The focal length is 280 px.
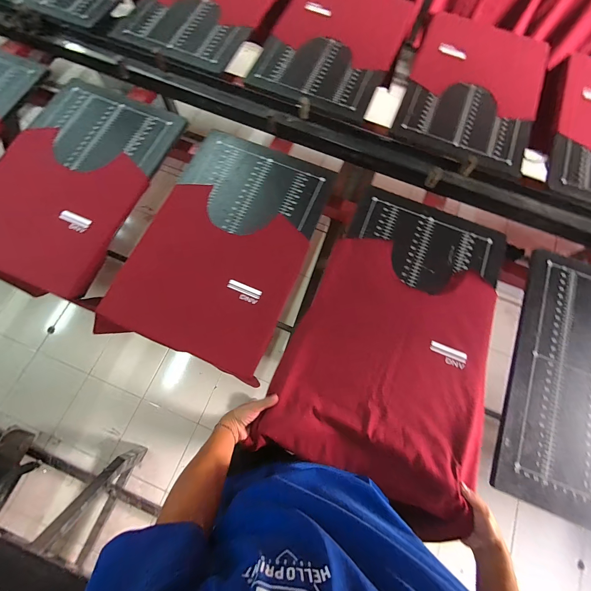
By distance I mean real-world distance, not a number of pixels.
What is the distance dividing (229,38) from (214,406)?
1.578 meters

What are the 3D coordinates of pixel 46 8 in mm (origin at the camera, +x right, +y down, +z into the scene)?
(-858, -989, 973)

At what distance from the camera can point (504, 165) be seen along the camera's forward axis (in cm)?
85.7

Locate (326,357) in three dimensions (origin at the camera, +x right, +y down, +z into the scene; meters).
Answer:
(0.070, 0.141, 0.642)

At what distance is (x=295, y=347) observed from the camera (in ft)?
2.095

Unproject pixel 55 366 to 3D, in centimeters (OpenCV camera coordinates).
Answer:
(-133.5, 39.3, 157.6)

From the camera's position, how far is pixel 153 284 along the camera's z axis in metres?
0.707

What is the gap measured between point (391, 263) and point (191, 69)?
889 mm

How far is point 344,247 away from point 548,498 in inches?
27.33

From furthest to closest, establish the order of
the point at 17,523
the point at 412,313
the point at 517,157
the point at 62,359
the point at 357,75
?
the point at 62,359 > the point at 17,523 > the point at 357,75 > the point at 517,157 > the point at 412,313

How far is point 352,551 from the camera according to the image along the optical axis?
0.948 feet

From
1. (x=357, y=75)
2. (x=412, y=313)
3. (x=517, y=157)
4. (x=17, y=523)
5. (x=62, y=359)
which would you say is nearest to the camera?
(x=412, y=313)

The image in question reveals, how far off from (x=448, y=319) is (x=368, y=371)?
0.780 feet

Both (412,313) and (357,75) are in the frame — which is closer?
(412,313)

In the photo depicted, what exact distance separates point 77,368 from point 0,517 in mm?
679

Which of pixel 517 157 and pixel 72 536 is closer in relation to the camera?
pixel 517 157

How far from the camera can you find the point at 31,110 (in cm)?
93.8

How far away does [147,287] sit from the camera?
27.79 inches

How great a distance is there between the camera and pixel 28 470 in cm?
127.6

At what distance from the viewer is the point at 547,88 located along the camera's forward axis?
1.073 metres

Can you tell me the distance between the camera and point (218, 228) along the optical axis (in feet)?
2.459

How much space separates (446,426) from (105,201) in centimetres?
101.3

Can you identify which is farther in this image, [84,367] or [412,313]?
[84,367]
